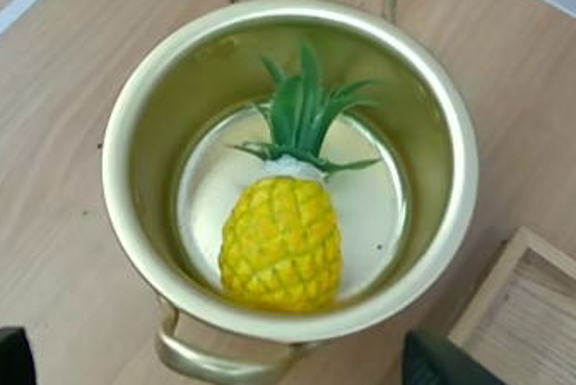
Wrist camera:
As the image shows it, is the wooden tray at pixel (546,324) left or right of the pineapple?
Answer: right
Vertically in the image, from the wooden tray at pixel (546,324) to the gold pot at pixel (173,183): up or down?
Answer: up
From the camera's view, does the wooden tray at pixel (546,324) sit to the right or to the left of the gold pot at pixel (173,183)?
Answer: right
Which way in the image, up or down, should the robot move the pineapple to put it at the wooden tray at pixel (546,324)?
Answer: down
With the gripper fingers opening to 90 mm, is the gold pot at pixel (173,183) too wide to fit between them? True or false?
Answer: True.
